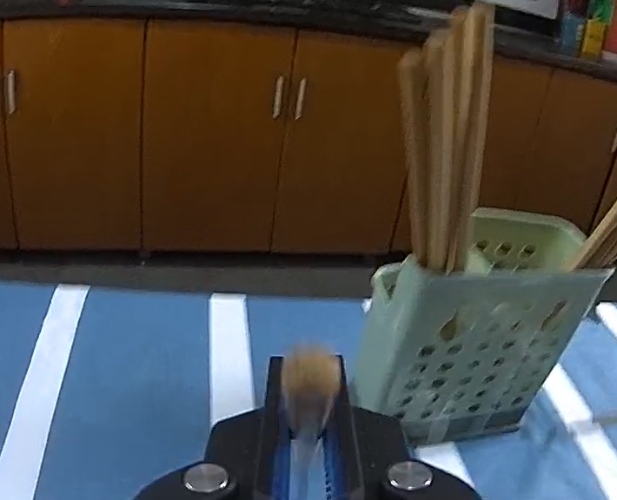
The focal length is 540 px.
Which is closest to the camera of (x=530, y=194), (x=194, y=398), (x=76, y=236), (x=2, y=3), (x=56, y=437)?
(x=56, y=437)

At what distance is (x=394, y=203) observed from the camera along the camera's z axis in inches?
62.25

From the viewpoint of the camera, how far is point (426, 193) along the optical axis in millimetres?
218

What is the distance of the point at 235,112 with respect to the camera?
133.3cm

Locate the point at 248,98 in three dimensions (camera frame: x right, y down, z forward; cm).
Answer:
(-15.1, -38.6, 131.7)

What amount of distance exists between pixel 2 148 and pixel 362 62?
3.231 ft

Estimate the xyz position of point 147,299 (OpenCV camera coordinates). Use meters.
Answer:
(-0.130, 0.040, 0.418)

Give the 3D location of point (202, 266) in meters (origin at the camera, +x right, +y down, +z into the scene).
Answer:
(-0.311, 0.050, 1.555)

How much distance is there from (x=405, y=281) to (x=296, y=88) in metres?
1.15

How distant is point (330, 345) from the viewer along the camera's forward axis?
1.324ft

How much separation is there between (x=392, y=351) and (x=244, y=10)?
113.4 cm

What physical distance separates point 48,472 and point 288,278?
1.31 m

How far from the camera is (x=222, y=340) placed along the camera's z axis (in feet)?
1.28

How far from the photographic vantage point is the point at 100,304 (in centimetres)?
40.2

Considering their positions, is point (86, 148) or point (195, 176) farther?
point (195, 176)

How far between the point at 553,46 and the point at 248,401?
175.1cm

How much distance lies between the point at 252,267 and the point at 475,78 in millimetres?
1439

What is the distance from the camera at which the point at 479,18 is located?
16.3cm

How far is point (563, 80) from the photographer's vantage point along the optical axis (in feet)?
4.76

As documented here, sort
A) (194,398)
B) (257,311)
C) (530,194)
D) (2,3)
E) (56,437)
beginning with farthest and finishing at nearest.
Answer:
1. (530,194)
2. (2,3)
3. (257,311)
4. (194,398)
5. (56,437)

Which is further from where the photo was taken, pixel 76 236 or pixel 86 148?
pixel 76 236

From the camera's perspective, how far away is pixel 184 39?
47.45 inches

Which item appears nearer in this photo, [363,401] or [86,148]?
[363,401]
